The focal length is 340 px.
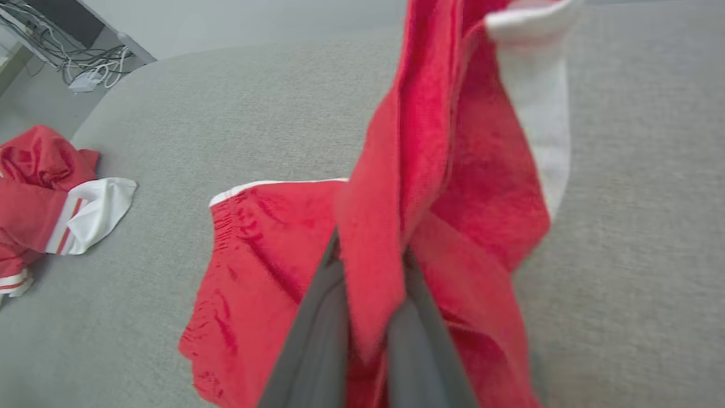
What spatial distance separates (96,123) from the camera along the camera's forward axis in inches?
18.70

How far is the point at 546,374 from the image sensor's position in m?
0.14

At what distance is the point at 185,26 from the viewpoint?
85.0cm

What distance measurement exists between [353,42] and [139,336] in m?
0.30

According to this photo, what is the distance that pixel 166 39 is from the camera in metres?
0.93

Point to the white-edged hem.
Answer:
(535, 18)

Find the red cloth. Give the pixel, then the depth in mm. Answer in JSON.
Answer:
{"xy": [263, 263], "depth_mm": 181}

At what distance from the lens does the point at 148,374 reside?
0.24 m

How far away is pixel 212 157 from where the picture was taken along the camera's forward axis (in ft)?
1.01

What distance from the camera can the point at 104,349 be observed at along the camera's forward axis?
0.867 ft

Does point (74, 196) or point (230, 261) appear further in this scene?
point (74, 196)

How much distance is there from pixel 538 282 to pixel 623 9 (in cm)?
21.8

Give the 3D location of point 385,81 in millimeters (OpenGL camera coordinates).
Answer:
(18, 98, -270)

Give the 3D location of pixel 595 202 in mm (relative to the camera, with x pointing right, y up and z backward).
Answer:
(117, 1, -166)

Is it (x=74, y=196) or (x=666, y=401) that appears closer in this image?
(x=666, y=401)

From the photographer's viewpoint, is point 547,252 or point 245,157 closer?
point 547,252

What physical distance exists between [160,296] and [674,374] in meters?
0.30

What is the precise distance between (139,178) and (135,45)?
91.9 cm

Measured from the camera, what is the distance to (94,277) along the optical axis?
306 millimetres
